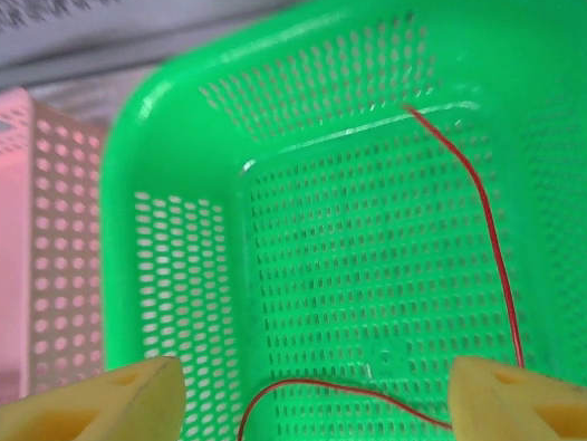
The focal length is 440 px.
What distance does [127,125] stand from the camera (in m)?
0.262

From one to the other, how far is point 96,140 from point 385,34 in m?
0.273

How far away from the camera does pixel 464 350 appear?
0.253 m

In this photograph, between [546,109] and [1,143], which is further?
[1,143]

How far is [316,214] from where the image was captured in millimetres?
304

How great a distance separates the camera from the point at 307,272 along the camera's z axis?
0.995 ft

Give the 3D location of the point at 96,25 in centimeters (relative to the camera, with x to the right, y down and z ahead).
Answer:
(-18.4, -18.3, 41.2)

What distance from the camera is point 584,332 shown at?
0.189 meters

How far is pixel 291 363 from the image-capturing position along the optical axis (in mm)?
303

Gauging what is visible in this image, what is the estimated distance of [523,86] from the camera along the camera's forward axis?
0.207 meters

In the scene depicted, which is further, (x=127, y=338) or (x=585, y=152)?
(x=127, y=338)

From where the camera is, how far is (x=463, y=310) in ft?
0.839

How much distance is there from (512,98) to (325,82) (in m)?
0.103

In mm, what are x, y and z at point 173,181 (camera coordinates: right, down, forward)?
(-78, -26, 291)

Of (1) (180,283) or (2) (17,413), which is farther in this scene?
(1) (180,283)

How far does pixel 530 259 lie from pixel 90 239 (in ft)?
1.068

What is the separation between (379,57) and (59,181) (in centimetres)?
25.9
